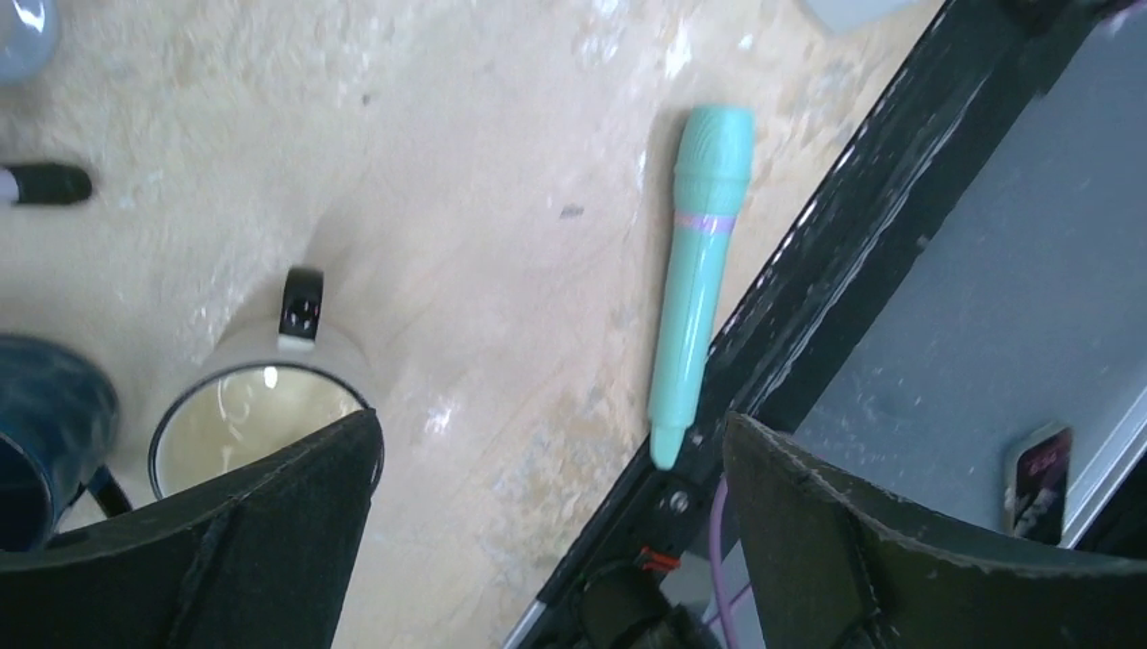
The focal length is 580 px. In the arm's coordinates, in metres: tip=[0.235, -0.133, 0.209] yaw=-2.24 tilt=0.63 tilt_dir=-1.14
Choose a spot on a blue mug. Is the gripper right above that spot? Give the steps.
Blue mug: pixel (48, 407)
Where the gripper would land: (453, 275)
Error right in the picture ≈ -0.171 m
Error up in the picture ≈ -0.035 m
Picture right, in the arm's axes = (cos(yaw), sin(yaw)) = (cos(-2.24), sin(-2.24)) = (-0.620, -0.784)
Picture up, in the arm's axes = (-sin(yaw), cos(yaw)) = (0.784, -0.620)
Move = error right × picture right + error up × picture up = -0.171 × (-0.620, -0.784) + (-0.035) × (0.784, -0.620) = (0.079, 0.156) m
New position = tip + move = (0.235, -0.133) + (0.079, 0.156) = (0.314, 0.023) m
Length of the move = √(0.079² + 0.156²) = 0.175 m
Lined up (within 0.02 m)? 0.175 ≥ 0.02, so no
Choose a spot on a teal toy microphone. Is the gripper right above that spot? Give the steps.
Teal toy microphone: pixel (695, 271)
Where the gripper would land: (453, 275)
Error right in the picture ≈ 0.142 m
Error up in the picture ≈ 0.000 m
Picture right, in the arm's axes = (cos(yaw), sin(yaw)) = (cos(-2.24), sin(-2.24)) = (-0.620, -0.784)
Picture up, in the arm's axes = (-sin(yaw), cos(yaw)) = (0.784, -0.620)
Move = error right × picture right + error up × picture up = 0.142 × (-0.620, -0.784) + 0.000 × (0.784, -0.620) = (-0.088, -0.111) m
New position = tip + move = (0.235, -0.133) + (-0.088, -0.111) = (0.147, -0.244) m
Length of the move = √((-0.088)² + (-0.111)²) = 0.142 m
Lined up (within 0.02 m)? 0.142 ≥ 0.02, so no
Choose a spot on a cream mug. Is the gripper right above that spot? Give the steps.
Cream mug: pixel (259, 413)
Where the gripper would land: (453, 275)
Error right in the picture ≈ -0.107 m
Error up in the picture ≈ -0.068 m
Picture right, in the arm's axes = (cos(yaw), sin(yaw)) = (cos(-2.24), sin(-2.24)) = (-0.620, -0.784)
Picture up, in the arm's axes = (-sin(yaw), cos(yaw)) = (0.784, -0.620)
Move = error right × picture right + error up × picture up = -0.107 × (-0.620, -0.784) + (-0.068) × (0.784, -0.620) = (0.013, 0.126) m
New position = tip + move = (0.235, -0.133) + (0.013, 0.126) = (0.248, -0.007) m
Length of the move = √(0.013² + 0.126²) = 0.127 m
Lined up (within 0.02 m)? 0.127 ≥ 0.02, so no
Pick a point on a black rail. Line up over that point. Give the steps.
Black rail: pixel (839, 244)
Where the gripper would land: (453, 275)
Error right in the picture ≈ 0.276 m
Error up in the picture ≈ 0.008 m
Picture right, in the arm's axes = (cos(yaw), sin(yaw)) = (cos(-2.24), sin(-2.24)) = (-0.620, -0.784)
Picture up, in the arm's axes = (-sin(yaw), cos(yaw)) = (0.784, -0.620)
Move = error right × picture right + error up × picture up = 0.276 × (-0.620, -0.784) + 0.008 × (0.784, -0.620) = (-0.165, -0.221) m
New position = tip + move = (0.235, -0.133) + (-0.165, -0.221) = (0.070, -0.354) m
Length of the move = √((-0.165)² + (-0.221)²) = 0.276 m
Lined up before the move (within 0.02 m)? 0.276 ≥ 0.02, so no
